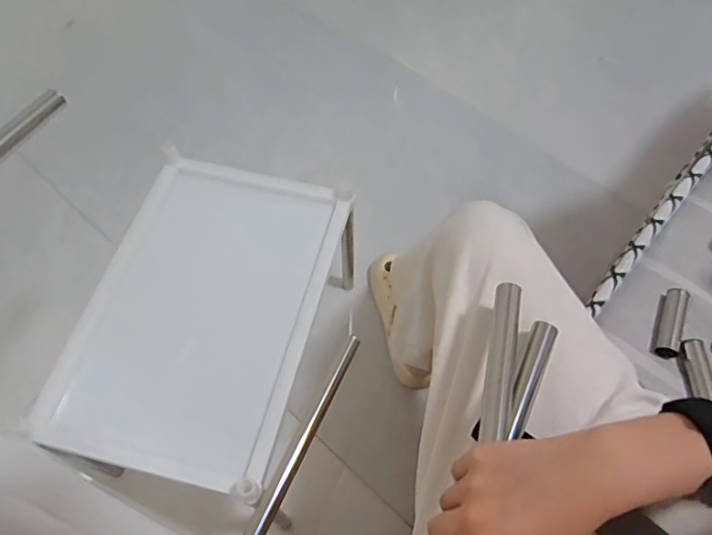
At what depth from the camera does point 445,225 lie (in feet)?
1.985

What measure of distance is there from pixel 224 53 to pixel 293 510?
1.145m

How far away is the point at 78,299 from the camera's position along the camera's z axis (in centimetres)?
123.2

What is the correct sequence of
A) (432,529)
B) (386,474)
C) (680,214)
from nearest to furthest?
(432,529) → (680,214) → (386,474)

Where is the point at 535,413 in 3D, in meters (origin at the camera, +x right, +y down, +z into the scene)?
(0.143, 0.116, 0.446)

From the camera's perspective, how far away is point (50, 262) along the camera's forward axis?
3.908ft

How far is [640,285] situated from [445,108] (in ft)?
2.843

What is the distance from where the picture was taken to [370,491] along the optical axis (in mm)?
891

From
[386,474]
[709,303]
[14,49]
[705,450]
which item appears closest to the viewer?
[705,450]

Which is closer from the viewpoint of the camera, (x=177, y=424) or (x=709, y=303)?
(x=709, y=303)

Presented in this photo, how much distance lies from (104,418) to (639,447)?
698mm

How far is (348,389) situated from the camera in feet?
3.258

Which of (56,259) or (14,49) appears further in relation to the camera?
(14,49)

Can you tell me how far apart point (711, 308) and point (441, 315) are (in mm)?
296

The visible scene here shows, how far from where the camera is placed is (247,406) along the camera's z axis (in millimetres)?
899

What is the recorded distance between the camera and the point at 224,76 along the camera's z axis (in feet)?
4.888

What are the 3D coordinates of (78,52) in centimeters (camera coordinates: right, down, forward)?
(-71.3, -55.1, 144.0)

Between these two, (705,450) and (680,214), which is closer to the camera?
(705,450)

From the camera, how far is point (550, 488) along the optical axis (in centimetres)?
33.3

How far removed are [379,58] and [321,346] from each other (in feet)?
2.532

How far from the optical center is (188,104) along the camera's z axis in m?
1.488

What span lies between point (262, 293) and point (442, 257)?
43.7cm

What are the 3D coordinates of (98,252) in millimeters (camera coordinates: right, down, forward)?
(-572, -34, 1247)
